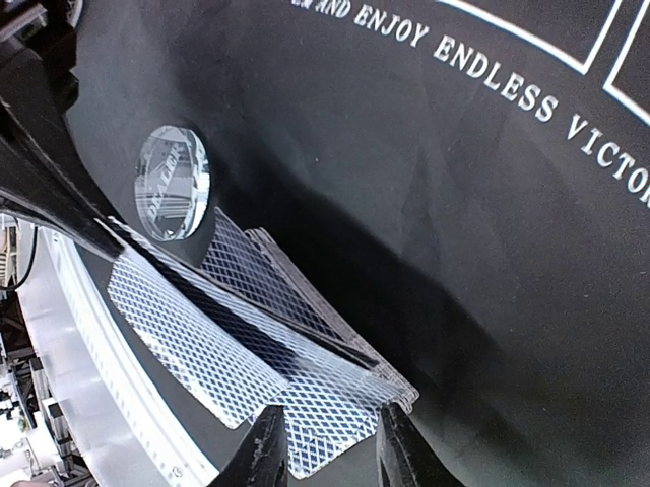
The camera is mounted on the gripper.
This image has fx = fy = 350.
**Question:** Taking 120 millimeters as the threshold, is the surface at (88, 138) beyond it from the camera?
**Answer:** Yes

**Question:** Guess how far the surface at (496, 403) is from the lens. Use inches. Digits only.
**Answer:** 3.7

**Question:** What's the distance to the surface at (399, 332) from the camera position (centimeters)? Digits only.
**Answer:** 11.0

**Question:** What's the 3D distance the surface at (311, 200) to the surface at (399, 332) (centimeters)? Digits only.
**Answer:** 5.5

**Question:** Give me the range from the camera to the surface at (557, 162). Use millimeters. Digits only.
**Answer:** 79

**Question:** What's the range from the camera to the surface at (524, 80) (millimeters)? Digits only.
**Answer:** 81

